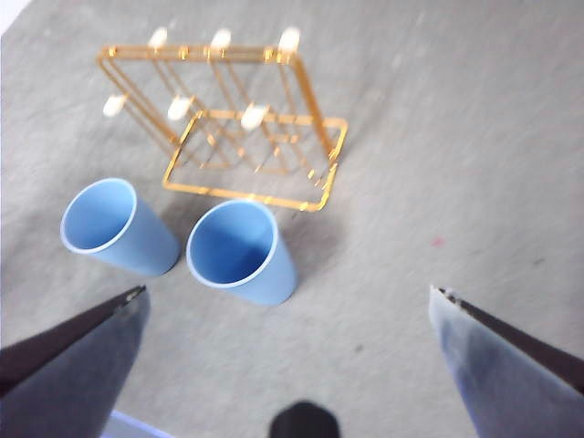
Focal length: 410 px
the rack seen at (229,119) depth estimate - 56.7 cm
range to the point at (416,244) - 41.8 cm
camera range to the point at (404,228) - 42.8 cm
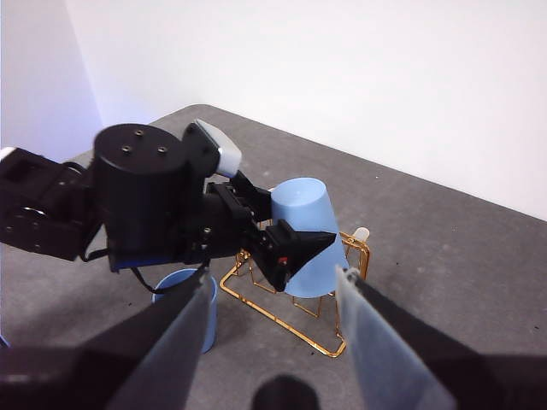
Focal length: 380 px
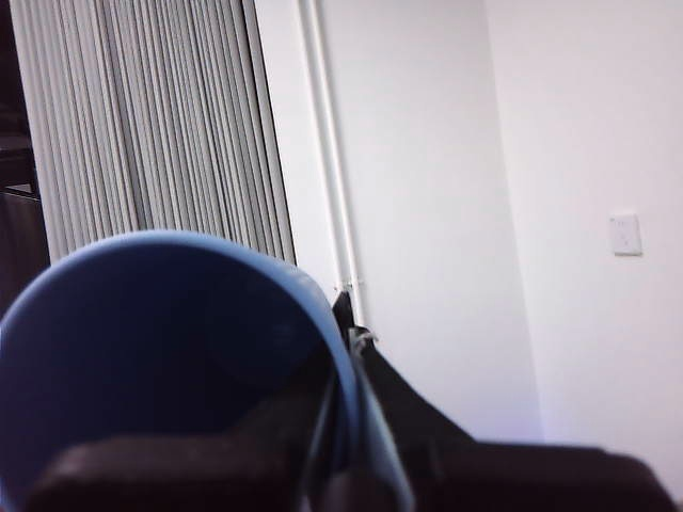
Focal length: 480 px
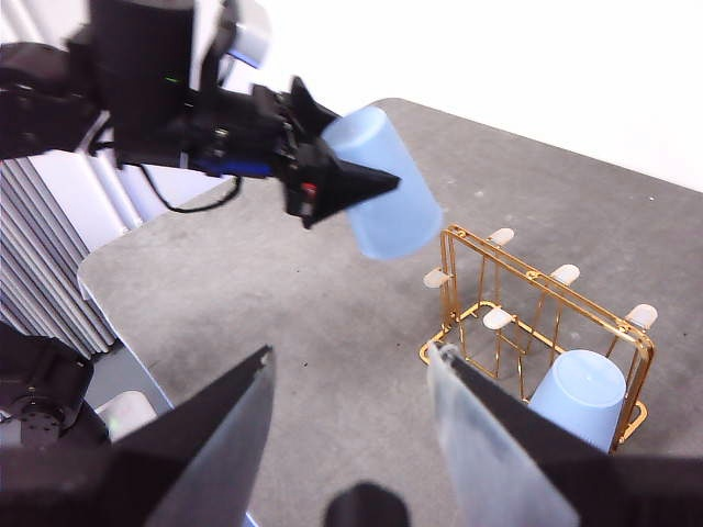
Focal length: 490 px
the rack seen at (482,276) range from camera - 67.3 cm
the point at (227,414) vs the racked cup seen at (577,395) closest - the point at (227,414)
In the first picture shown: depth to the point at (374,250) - 42.7 cm
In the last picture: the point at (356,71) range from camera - 116.8 cm
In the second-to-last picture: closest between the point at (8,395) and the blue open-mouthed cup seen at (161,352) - the point at (8,395)
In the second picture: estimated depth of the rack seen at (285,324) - 58.8 cm
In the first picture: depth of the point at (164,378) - 42.3 cm
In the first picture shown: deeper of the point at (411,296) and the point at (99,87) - the point at (99,87)
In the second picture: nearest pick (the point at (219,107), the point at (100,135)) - the point at (100,135)
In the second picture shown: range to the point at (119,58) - 126.5 cm
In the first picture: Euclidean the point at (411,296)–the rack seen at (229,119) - 34.0 cm
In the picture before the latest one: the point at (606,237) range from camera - 111.8 cm
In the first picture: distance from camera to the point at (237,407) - 39.1 cm
